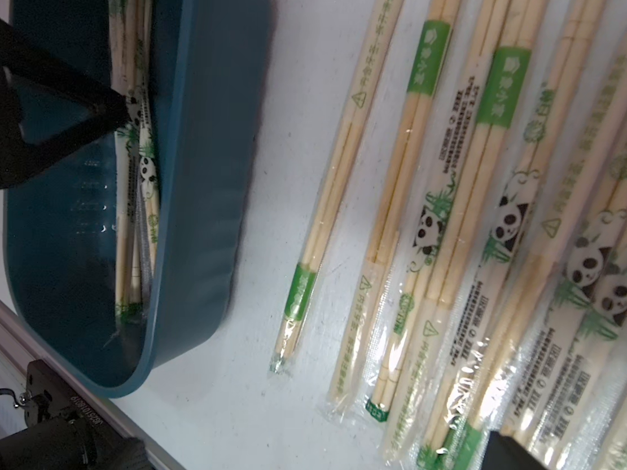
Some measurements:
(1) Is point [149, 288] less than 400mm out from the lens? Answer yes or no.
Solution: yes
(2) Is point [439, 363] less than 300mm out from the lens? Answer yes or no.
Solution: yes
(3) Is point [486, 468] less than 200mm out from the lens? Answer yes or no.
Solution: yes
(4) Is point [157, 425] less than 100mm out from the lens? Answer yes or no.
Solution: no
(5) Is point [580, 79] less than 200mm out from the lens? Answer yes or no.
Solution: yes
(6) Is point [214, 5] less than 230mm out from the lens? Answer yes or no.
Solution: yes
